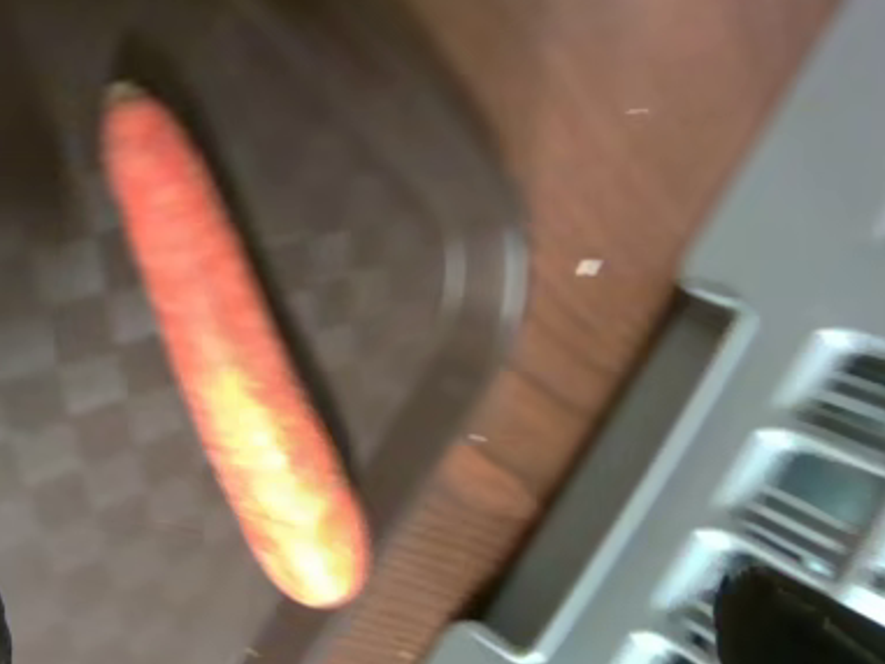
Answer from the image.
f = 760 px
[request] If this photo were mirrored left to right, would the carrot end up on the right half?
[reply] yes
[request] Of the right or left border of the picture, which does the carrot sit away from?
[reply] right
